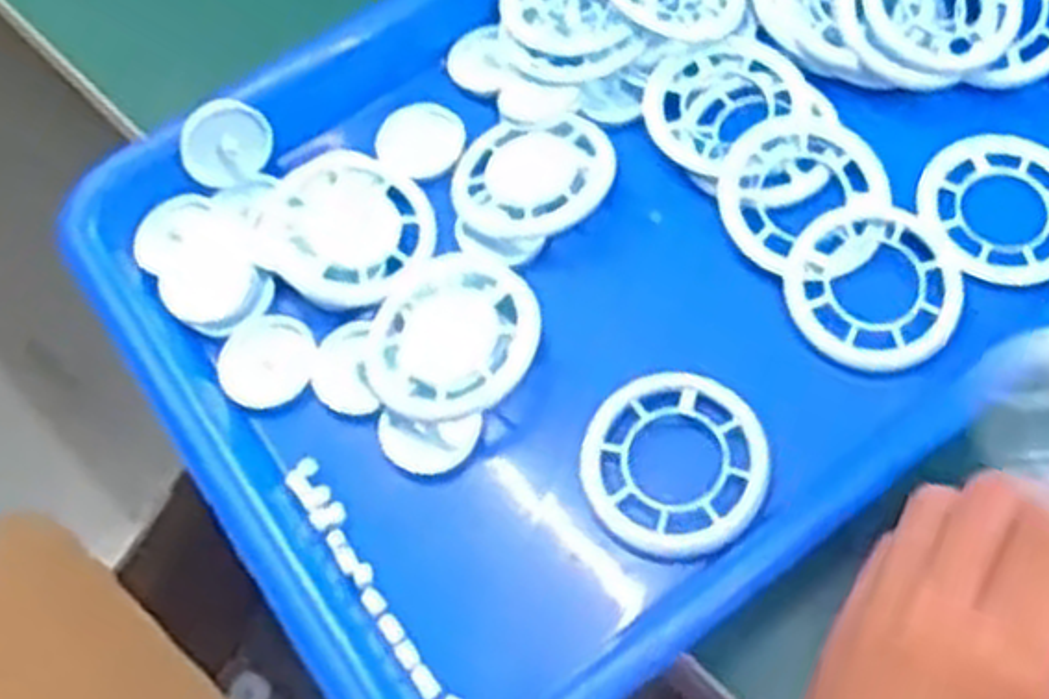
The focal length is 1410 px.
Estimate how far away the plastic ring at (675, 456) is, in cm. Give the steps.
Edges: (578, 468), (772, 468)
Real span: about 6.0 cm
Span in pixels = 772 - 578 = 194 px
Distance from the camera = focal length * real span / span in pixels = 1410 * 6.0 / 194 = 43.6 cm
